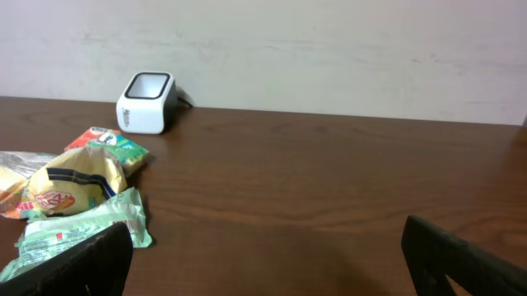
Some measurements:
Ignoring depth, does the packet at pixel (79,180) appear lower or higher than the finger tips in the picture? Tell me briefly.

In the picture, the packet at pixel (79,180) appears higher than the finger tips.

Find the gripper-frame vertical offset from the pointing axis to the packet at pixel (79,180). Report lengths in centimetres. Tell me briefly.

The gripper should go 8.4cm down.

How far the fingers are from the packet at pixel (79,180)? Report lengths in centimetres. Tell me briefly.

Estimated at 28.2cm.

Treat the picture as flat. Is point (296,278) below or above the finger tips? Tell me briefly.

In the picture, point (296,278) is below the finger tips.

